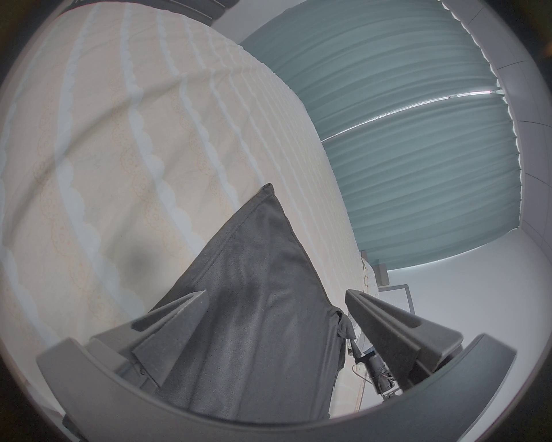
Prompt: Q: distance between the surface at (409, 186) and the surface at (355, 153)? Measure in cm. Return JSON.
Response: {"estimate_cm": 63.1}

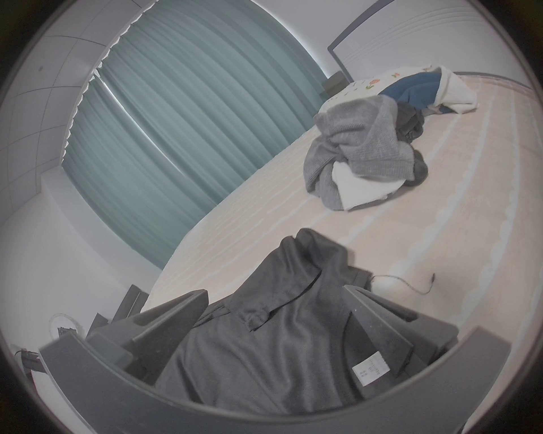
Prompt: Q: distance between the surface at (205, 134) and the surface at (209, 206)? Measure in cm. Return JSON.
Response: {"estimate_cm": 75.1}

